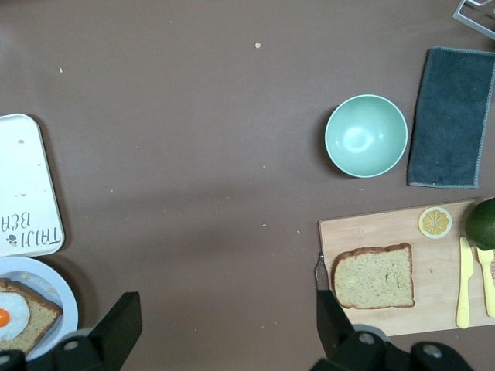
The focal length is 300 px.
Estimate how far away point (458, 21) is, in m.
0.51
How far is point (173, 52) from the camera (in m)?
0.53
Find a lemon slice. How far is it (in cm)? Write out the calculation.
Location: (435, 219)
Edge pixels: (418, 222), (452, 222)
Apparent span = 452 - 418 = 34 px
Physical span: about 6.0 cm
Depth = focal length * physical span / apparent span = 300 * 6.0 / 34 = 52.9 cm
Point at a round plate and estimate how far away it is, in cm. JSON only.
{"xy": [28, 270], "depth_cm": 55.2}
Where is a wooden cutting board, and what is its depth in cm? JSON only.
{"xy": [382, 229], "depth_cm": 54.0}
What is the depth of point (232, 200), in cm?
55.3
